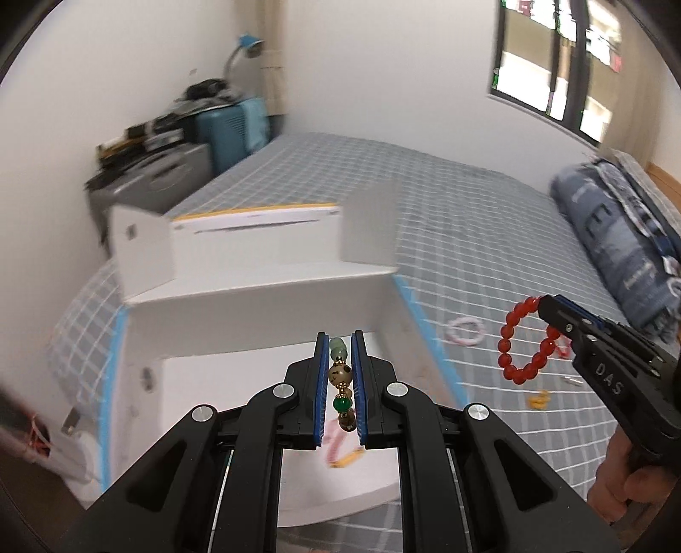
How much distance separates the camera from the surface at (443, 306)? 45.1 centimetres
From this vantage point, how far off is the surface at (181, 313)? 26.2 centimetres
Where along the depth axis is the surface at (278, 427), counting from the camera? 6.5 centimetres
